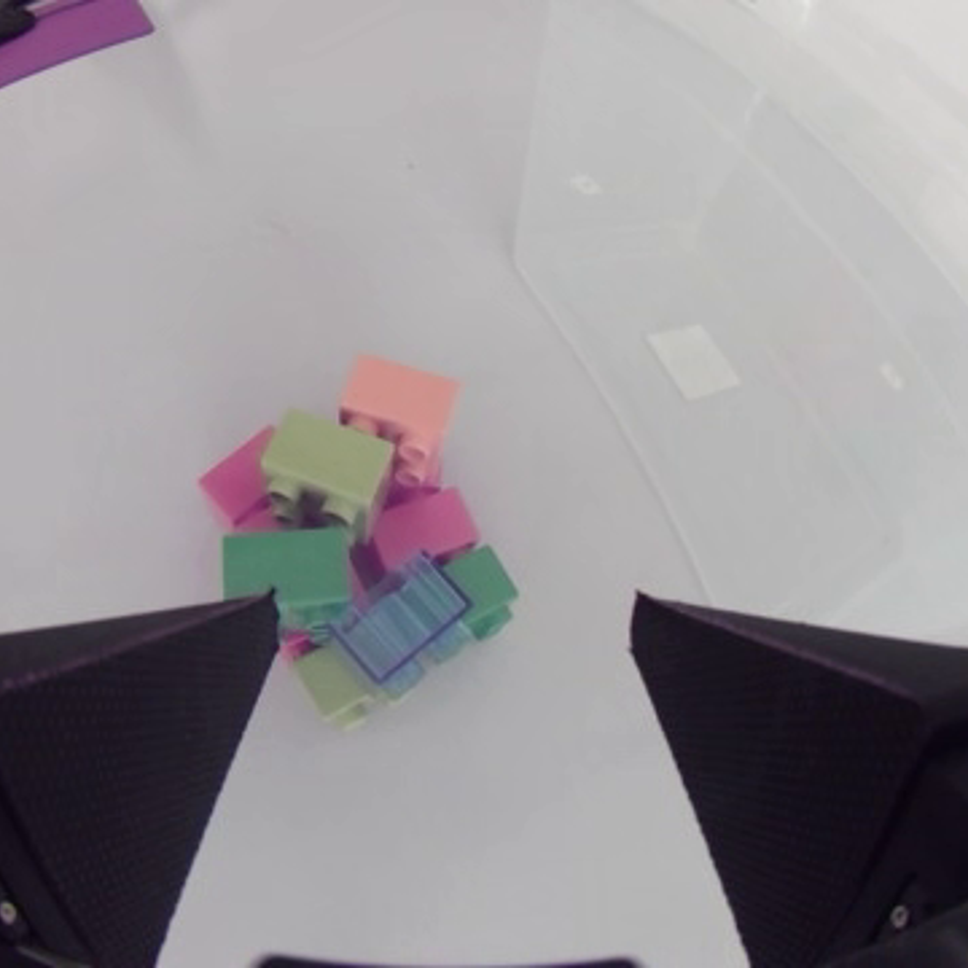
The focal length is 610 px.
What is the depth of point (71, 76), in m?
0.356
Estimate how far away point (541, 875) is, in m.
0.165
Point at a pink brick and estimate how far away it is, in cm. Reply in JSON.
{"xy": [423, 525], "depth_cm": 18.9}
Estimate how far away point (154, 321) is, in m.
0.247
